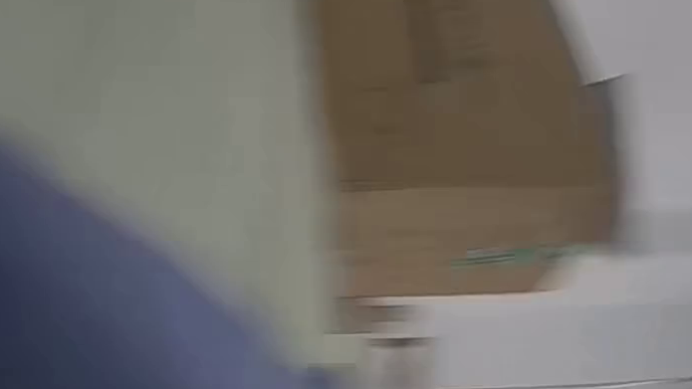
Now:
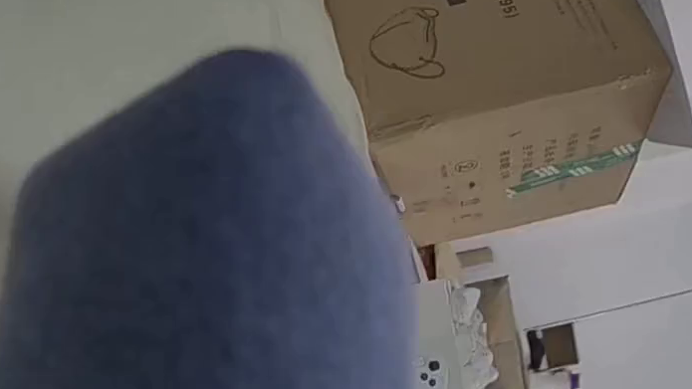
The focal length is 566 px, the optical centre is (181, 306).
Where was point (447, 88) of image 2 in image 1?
[413, 160]
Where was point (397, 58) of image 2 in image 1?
[372, 121]
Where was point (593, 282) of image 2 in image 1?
[496, 357]
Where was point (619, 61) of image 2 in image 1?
[579, 168]
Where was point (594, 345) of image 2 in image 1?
out of view
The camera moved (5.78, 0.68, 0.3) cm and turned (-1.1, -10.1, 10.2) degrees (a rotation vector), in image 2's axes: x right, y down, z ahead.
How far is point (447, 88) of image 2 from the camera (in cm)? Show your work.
In image 1: (413, 160)
Lens distortion: too large to triangulate
Depth by eye ≈ 73.3 cm
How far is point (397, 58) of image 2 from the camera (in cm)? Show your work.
In image 1: (372, 121)
Lens distortion: too large to triangulate
Depth by eye ≈ 77.9 cm
